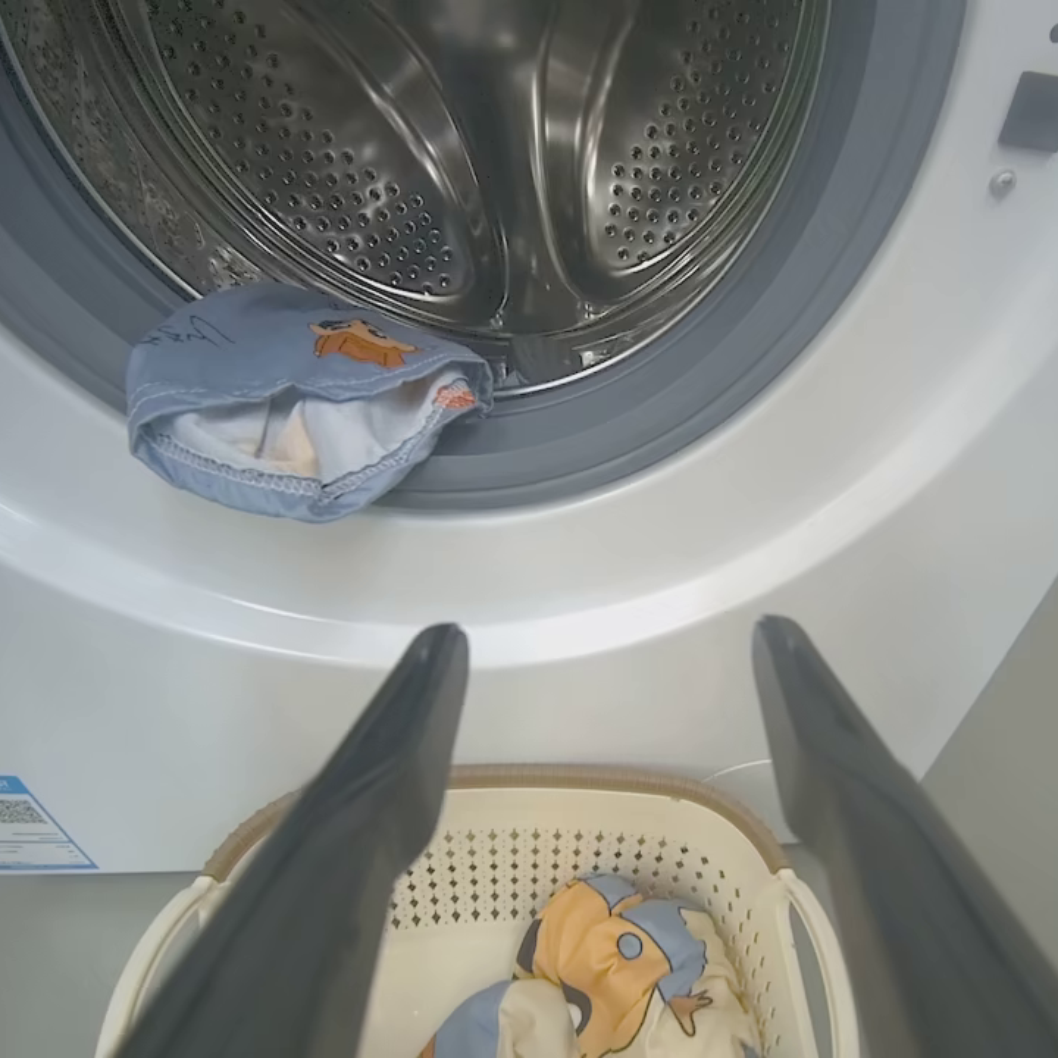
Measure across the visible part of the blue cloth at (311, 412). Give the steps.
Real span ≈ 10.3 cm
Edges: (136, 347), (426, 455)
Span in the image = √((426 − 136)² + (455 − 347)²) = 309 px
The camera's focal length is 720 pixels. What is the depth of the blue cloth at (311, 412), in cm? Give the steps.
Depth = focal length × real span / span in the image = 720 × 10.3 / 309 = 24.0 cm
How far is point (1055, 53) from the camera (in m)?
0.209
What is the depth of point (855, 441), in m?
0.286
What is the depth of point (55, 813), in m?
0.359
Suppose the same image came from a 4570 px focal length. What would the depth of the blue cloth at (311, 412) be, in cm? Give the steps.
Depth = focal length × real span / span in the image = 4570 × 10.3 / 309 = 152.3 cm
